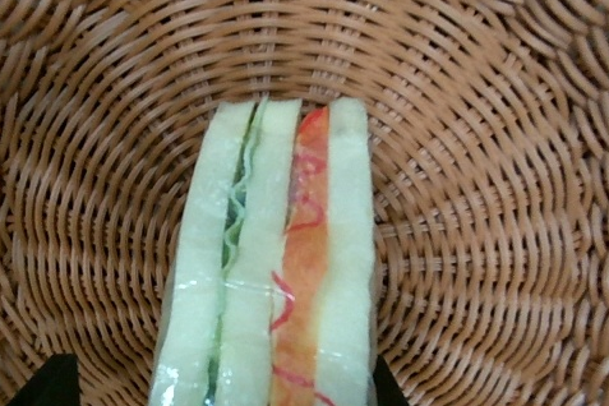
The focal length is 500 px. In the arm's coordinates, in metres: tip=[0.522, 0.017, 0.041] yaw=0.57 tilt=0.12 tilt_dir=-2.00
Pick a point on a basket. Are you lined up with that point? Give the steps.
Basket: pixel (38, 147)
Where the gripper would land: (222, 364)
Gap right in the picture: about -0.071 m
Gap up in the picture: about 0.068 m
Picture right, in the arm's axes = (cos(yaw), sin(yaw)) = (cos(0.57), sin(0.57)) = (0.842, 0.540)
Picture up, in the arm's axes = (-sin(yaw), cos(yaw)) = (-0.540, 0.842)
Move = gap right * picture right + gap up * picture up = -0.071 * (0.842, 0.540) + 0.068 * (-0.540, 0.842) = (-0.097, 0.019) m
Target = tip + move = (0.522, 0.017) + (-0.097, 0.019) = (0.425, 0.036) m
Distance to move = sqrt((-0.097)^2 + 0.019^2) = 0.099 m
Lined up (within 0.02 m)? 0.099 >= 0.02, so no
